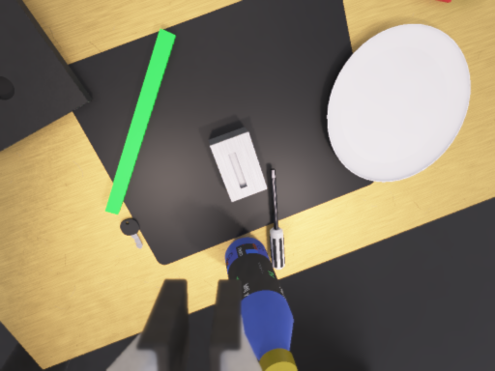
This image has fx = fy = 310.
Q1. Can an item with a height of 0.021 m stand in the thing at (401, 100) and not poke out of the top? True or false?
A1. false

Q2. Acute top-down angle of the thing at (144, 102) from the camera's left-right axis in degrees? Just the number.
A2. 67

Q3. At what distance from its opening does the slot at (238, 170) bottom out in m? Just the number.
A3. 0.006

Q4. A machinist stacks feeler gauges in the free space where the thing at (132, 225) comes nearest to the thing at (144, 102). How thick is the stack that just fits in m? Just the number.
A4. 0.012

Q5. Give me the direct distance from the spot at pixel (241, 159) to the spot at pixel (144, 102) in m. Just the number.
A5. 0.115

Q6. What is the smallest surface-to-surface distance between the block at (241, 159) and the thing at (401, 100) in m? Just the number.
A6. 0.088

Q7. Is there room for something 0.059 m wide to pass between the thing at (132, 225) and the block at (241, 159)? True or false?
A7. true

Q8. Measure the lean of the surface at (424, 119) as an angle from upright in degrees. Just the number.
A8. 90

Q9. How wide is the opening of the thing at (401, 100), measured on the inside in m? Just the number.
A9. 0.177

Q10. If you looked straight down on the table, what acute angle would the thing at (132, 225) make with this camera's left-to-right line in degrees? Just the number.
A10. 73

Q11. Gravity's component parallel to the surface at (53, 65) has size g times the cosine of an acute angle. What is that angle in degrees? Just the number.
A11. 89

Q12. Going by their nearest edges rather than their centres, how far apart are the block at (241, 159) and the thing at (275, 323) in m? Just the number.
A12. 0.066

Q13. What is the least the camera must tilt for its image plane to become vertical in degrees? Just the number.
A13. 67

